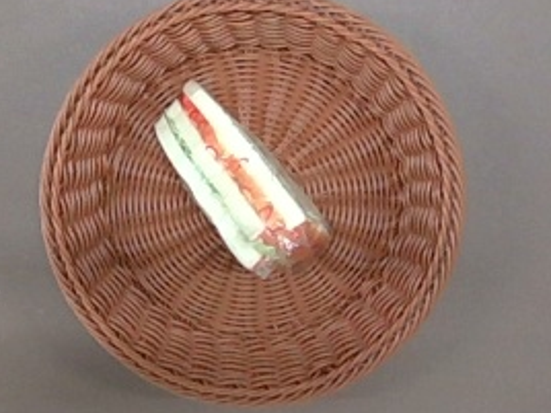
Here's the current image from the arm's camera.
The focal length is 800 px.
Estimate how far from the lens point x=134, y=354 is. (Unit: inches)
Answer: 22.3 inches
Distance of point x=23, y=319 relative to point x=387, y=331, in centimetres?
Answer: 28.0 centimetres
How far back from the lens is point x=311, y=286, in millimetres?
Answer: 605 millimetres
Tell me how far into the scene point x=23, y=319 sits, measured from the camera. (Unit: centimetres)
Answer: 61.2 centimetres
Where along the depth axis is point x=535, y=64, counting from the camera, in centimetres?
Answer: 60.1 centimetres
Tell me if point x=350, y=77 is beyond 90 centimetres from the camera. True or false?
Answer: False
